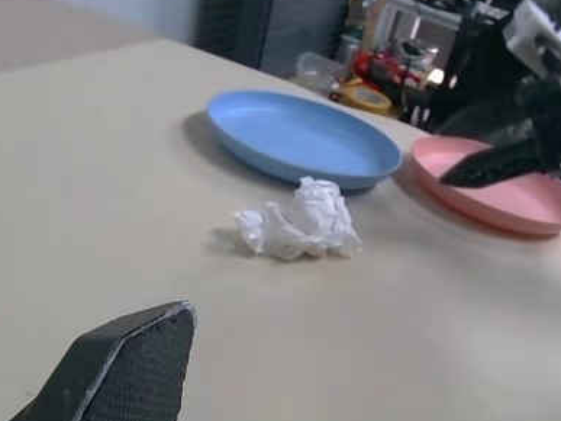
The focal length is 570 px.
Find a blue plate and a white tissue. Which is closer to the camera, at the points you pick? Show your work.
Blue plate: at (289, 137), depth ≈ 55.9 cm
White tissue: at (312, 225), depth ≈ 38.1 cm
Compare the depths: 38.1 < 55.9
Answer: white tissue
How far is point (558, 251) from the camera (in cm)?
52.8
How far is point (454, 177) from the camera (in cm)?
48.2
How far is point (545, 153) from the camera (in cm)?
42.5
